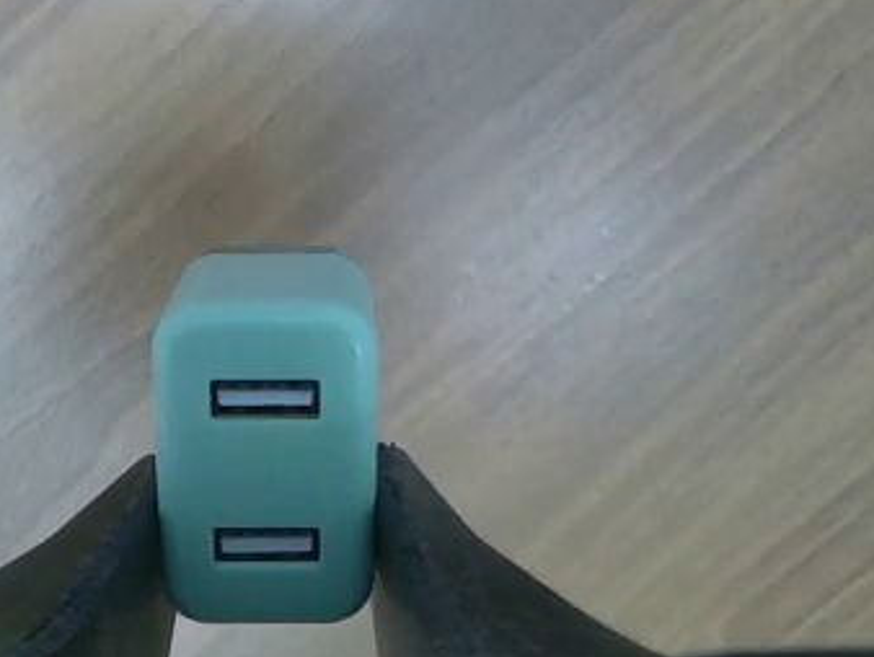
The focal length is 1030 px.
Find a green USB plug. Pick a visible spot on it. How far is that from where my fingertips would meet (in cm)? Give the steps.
Where the fingertips would meet: pixel (274, 479), depth ≈ 14.9 cm
Green USB plug: pixel (267, 469), depth ≈ 12.2 cm
Ahead = object depth - fingertip depth = 12.2 - 14.9 = -2.7 cm
Right of the fingertips ≈ 0.0 cm
Down from the fingertips ≈ -0.5 cm
Total distance = √(ahead² + right² + down²) = √((-2.7)² + 0.0² + (-0.5)²) = 2.7 cm
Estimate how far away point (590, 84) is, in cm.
19.6
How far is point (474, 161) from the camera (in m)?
0.198
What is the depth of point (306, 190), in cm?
19.6
